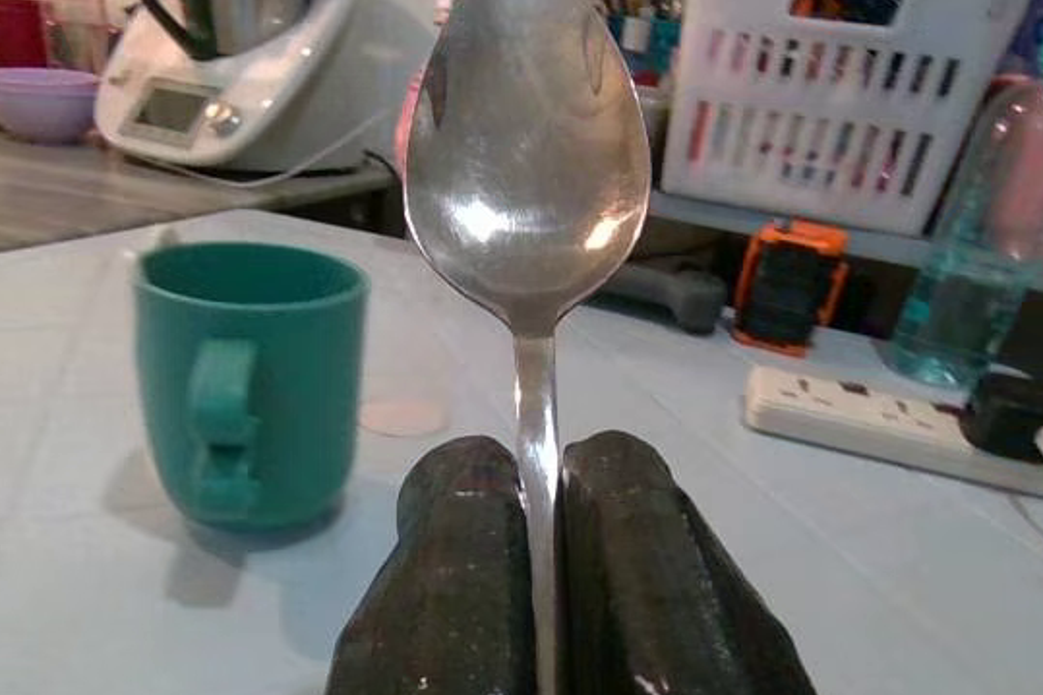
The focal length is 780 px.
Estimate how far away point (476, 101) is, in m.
0.121
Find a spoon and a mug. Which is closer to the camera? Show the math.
Spoon: at (527, 161), depth ≈ 12.0 cm
Mug: at (248, 330), depth ≈ 23.2 cm
Depths: 12.0 < 23.2
Closer: spoon
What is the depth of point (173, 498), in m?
0.269
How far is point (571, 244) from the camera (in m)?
0.117
